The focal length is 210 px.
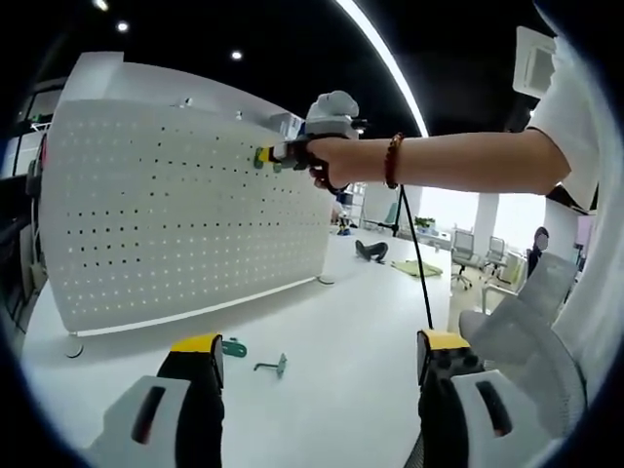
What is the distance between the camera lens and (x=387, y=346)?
1.134 feet

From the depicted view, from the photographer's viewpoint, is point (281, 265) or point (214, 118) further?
point (281, 265)

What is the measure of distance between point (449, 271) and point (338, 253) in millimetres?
638

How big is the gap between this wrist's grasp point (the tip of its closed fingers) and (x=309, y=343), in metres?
0.253

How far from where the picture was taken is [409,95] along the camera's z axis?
198.6 cm

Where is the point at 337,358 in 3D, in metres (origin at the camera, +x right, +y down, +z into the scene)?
(0.036, 0.201, 0.305)

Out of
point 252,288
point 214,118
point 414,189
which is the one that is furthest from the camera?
point 414,189

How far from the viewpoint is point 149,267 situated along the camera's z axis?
0.255 m

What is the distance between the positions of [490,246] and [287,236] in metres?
4.793

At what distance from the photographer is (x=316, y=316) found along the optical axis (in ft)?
1.416

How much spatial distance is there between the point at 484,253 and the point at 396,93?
432.0 cm

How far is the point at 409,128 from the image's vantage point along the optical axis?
367.3 cm

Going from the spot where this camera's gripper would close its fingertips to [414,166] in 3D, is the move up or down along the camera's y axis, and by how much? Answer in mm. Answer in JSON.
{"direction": "up", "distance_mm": 128}

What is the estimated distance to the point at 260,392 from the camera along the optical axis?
0.689 feet

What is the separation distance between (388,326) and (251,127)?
51.2 cm

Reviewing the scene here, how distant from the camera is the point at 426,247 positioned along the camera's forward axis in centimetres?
168.3

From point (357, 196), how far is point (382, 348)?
4789 mm

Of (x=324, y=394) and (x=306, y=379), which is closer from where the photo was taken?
(x=324, y=394)

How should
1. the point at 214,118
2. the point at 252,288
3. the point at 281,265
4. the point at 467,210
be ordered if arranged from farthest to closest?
the point at 467,210 > the point at 281,265 > the point at 252,288 > the point at 214,118

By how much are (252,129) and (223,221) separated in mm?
188

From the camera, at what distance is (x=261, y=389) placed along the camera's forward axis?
0.707ft

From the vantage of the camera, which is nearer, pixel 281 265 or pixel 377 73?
pixel 281 265

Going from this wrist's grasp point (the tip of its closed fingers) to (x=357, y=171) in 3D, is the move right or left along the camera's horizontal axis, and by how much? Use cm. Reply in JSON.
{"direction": "right", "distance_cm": 5.2}

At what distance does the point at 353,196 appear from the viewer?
477.7 cm

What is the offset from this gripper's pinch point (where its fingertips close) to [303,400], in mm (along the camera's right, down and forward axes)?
(-14, 162, 86)

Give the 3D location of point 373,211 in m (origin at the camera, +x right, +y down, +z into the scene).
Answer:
(1.481, -0.708, 5.151)

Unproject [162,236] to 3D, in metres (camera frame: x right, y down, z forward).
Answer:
(-0.250, -0.003, 0.266)
